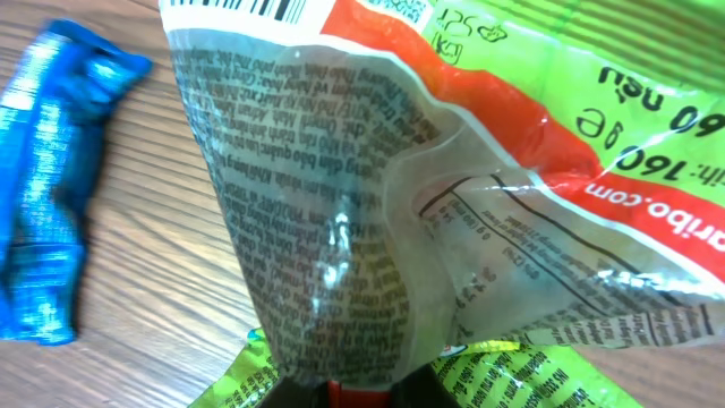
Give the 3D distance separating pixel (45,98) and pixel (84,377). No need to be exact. about 162 millimeters
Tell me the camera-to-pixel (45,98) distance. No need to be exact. about 190 millimeters
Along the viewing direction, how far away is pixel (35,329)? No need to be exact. about 204 millimeters
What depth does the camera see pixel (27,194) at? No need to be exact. about 188 millimeters
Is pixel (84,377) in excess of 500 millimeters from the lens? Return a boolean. false
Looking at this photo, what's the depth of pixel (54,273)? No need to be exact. about 205 millimeters
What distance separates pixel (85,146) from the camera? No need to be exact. about 205 millimeters
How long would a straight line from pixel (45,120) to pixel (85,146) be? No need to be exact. about 21 millimeters
